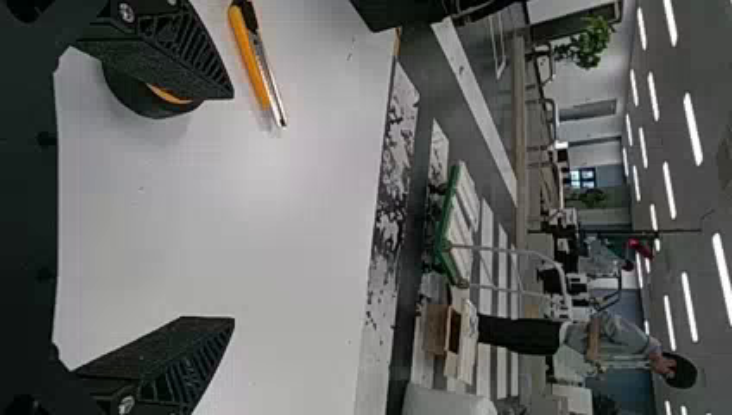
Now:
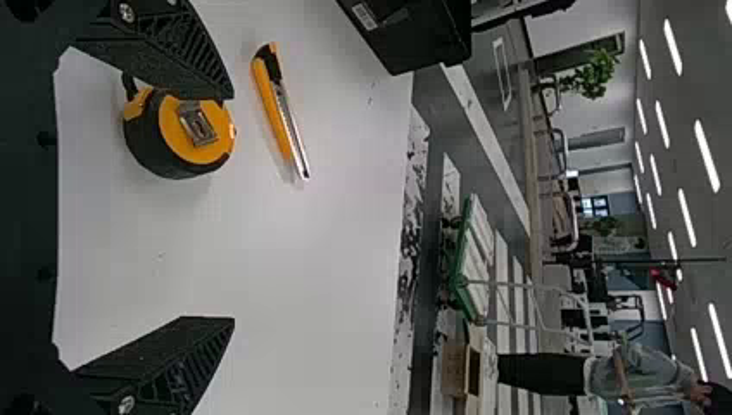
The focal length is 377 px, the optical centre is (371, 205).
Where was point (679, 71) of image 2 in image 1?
[674, 42]
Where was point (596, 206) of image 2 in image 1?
[583, 178]
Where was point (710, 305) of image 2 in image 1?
[683, 274]
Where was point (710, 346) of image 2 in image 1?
[680, 312]
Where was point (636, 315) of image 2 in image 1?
[614, 283]
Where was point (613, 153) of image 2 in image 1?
[604, 125]
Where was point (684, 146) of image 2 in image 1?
[672, 118]
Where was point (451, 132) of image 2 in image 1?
[441, 98]
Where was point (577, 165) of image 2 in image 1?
[567, 136]
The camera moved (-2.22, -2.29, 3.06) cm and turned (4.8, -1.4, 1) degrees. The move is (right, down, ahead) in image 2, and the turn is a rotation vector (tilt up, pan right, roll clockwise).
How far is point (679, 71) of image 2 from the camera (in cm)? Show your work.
In image 1: (674, 42)
Lens distortion: small
Corrected for the turn = (674, 42) rotated by (-4.8, 1.4, -1) degrees = (677, 70)
Shift in x = 677 - 679 = -2 px, too small to triangulate
Depth ≈ 652.4 cm
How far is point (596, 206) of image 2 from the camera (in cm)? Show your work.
In image 1: (583, 178)
Lens distortion: small
Corrected for the turn = (583, 178) rotated by (-4.8, 1.4, -1) degrees = (594, 206)
Shift in x = 594 - 596 = -2 px, too small to triangulate
Depth ≈ 1120.0 cm
